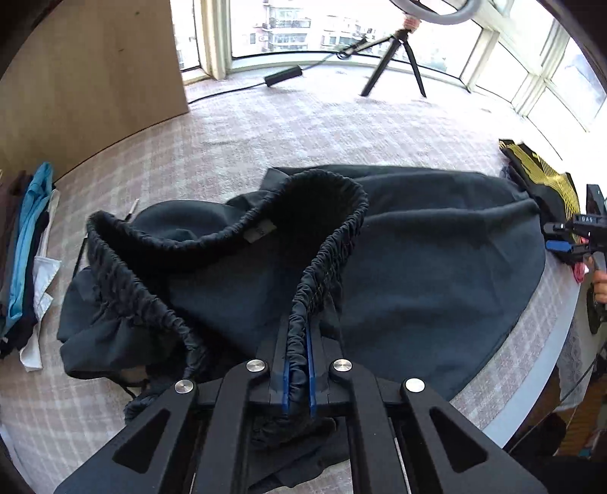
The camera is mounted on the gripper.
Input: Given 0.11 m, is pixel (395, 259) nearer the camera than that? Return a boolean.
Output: false
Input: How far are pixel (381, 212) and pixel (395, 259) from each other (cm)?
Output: Looks like 4.8 cm.
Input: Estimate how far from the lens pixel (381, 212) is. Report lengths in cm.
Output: 20.4 cm, roughly.
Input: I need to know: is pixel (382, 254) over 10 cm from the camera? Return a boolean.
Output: true
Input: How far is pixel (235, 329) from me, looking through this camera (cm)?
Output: Looks like 13.0 cm.
